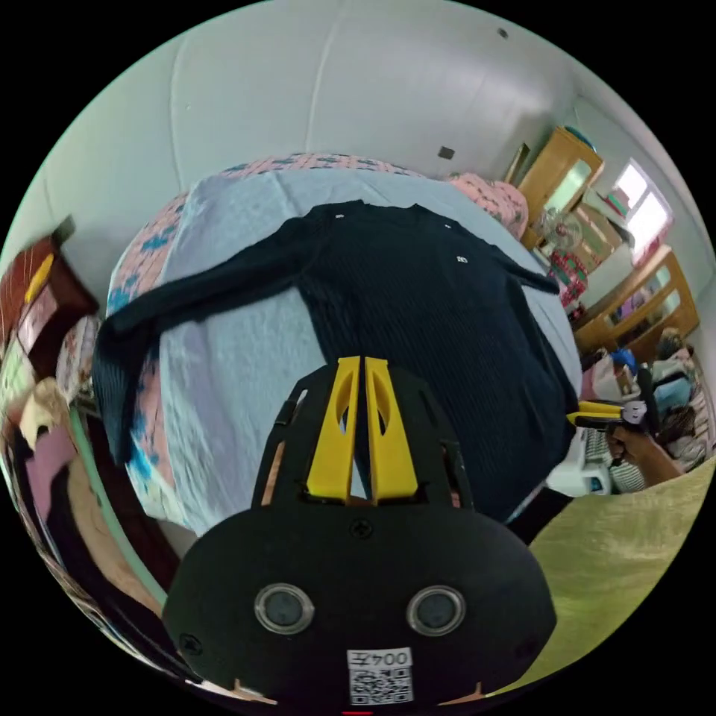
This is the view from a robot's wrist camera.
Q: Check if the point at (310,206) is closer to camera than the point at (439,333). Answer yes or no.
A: No
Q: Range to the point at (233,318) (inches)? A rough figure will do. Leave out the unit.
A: 11
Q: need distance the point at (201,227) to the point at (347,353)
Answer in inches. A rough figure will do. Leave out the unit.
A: 18
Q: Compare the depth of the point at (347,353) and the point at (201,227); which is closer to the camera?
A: point at (347,353)
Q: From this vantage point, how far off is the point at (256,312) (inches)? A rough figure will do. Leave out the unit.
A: 11
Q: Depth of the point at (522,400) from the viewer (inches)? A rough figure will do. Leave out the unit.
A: 12
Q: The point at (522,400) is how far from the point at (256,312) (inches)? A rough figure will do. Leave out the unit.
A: 18
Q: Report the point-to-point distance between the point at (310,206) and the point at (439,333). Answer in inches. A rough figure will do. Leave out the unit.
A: 17
